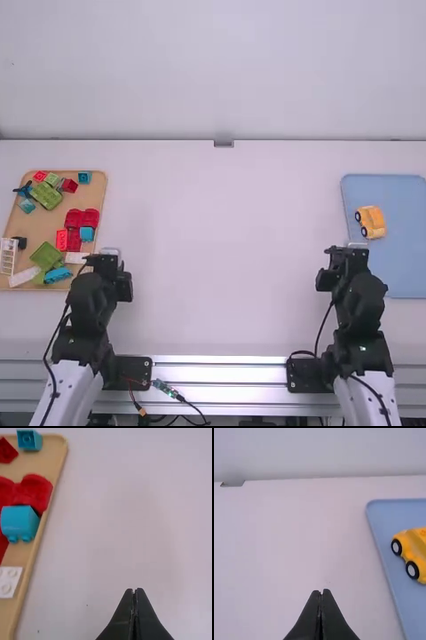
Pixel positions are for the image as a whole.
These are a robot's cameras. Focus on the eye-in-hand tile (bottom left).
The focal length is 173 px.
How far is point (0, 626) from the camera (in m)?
0.161
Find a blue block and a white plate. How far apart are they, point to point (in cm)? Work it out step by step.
Blue block: at (19, 522), depth ≈ 20.0 cm
White plate: at (3, 581), depth ≈ 18.1 cm
Gap across the image ≈ 6.4 cm
Depth gap = 20.0 − 18.1 = 1.9 cm
Distance = √(gap across the image² + depth gap²) = √(6.4² + 1.9²) = 6.7 cm
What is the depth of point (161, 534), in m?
0.225
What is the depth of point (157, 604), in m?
0.180
